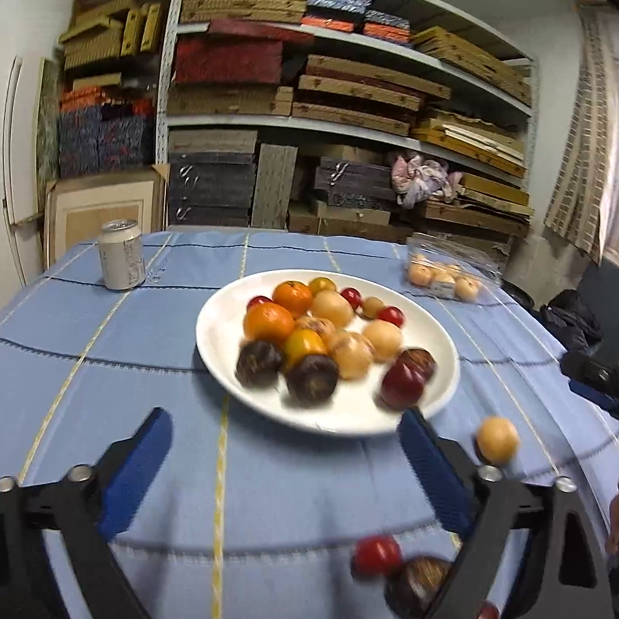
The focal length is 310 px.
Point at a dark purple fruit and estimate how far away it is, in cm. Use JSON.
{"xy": [258, 365], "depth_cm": 23.9}
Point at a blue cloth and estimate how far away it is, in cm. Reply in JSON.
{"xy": [303, 495], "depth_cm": 18.2}
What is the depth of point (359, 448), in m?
0.217
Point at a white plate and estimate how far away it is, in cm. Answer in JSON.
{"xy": [352, 412], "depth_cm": 23.7}
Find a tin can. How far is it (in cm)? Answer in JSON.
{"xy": [120, 238], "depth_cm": 34.5}
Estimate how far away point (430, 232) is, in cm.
129.6
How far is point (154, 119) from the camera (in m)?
1.058
